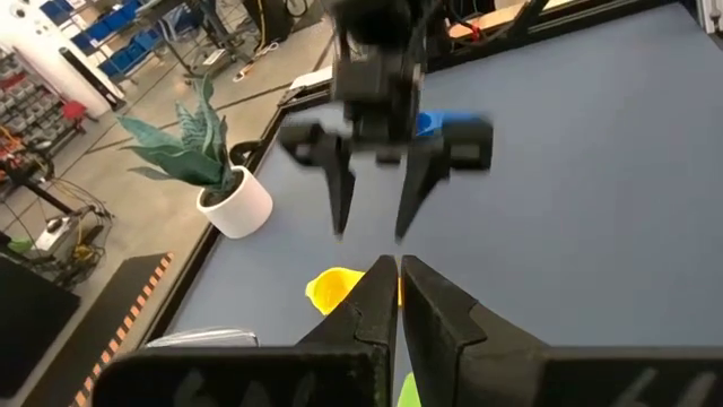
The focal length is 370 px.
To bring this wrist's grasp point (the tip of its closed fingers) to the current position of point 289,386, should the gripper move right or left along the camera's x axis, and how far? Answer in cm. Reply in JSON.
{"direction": "left", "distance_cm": 1.7}

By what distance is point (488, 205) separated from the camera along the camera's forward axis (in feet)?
1.439

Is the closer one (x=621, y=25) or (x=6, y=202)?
(x=621, y=25)

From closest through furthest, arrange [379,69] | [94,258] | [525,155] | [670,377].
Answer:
1. [670,377]
2. [379,69]
3. [525,155]
4. [94,258]

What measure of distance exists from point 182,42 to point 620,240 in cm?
604.0

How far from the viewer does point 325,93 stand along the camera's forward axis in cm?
83.4

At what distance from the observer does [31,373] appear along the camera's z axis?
2.150 m

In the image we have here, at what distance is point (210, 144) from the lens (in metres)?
0.513

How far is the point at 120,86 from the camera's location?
17.148ft

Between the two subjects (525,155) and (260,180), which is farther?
(260,180)

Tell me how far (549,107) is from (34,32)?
6.357 m

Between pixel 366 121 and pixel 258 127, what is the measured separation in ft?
10.490

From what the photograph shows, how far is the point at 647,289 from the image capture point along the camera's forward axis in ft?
1.004

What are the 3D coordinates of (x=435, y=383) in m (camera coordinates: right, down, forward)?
(0.014, 0.034, 0.070)

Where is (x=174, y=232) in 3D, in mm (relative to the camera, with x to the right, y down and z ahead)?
(-1380, 182, 2643)

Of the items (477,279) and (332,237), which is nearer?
(477,279)

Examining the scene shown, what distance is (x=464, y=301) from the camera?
0.075 m

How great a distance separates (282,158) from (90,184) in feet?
14.709

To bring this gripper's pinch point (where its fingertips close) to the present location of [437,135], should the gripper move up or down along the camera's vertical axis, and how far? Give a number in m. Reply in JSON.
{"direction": "up", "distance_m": 0.075}

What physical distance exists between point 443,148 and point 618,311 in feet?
0.665

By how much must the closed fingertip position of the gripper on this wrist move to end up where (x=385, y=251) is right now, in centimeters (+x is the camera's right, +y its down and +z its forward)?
(1.6, 3.6, 34.6)

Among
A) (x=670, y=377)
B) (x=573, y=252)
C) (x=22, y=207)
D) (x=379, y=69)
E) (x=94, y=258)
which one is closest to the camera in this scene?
(x=670, y=377)

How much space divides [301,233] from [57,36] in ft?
20.089

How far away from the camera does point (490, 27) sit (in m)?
0.698

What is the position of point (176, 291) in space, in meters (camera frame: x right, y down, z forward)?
(-0.287, 0.128, 0.556)

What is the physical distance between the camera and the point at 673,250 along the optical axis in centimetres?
31.9

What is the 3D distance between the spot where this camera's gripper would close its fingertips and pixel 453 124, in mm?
191
